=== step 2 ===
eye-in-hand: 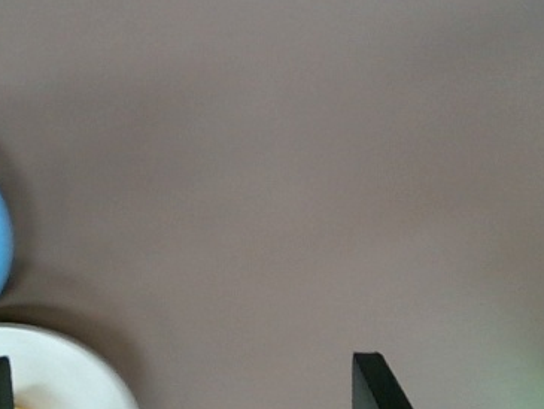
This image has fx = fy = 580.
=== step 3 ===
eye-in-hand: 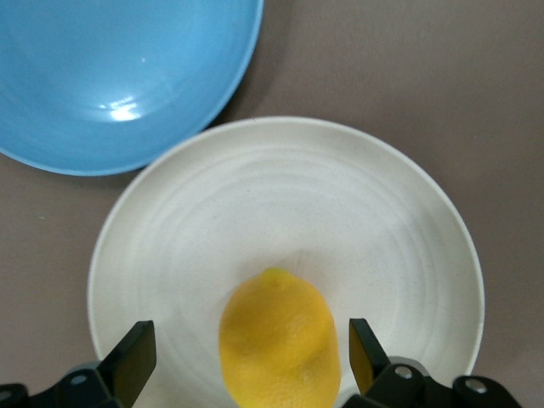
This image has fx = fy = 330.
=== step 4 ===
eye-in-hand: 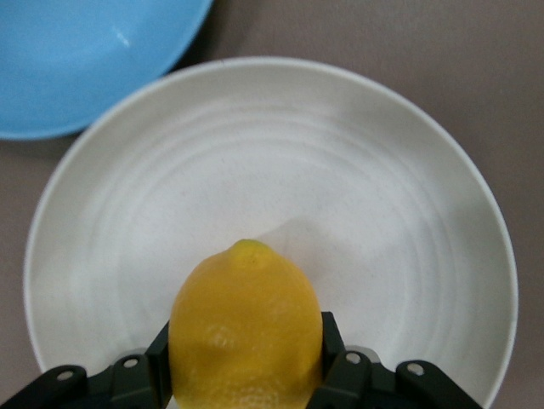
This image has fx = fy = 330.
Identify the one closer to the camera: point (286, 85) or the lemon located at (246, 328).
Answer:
the lemon located at (246, 328)
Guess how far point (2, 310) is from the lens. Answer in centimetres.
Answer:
19.5 centimetres
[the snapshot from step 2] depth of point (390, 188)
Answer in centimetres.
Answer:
48.0 centimetres
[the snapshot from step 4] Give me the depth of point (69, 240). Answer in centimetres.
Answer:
15.3 centimetres
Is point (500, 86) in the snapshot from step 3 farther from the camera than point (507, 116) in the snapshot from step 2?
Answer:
no
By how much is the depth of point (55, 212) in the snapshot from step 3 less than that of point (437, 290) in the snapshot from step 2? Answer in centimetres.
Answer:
31.2 centimetres
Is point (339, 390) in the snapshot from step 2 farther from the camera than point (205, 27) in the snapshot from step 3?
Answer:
yes
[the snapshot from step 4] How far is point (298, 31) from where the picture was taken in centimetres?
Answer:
16.1 centimetres
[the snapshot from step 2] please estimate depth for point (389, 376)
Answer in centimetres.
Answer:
14.0 centimetres
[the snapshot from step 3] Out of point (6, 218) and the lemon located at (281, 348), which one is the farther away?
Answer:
point (6, 218)
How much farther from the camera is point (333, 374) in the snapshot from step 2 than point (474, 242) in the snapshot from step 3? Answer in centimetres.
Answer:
34.4 centimetres
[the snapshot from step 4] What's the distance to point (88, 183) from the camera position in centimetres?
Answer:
14.6 centimetres
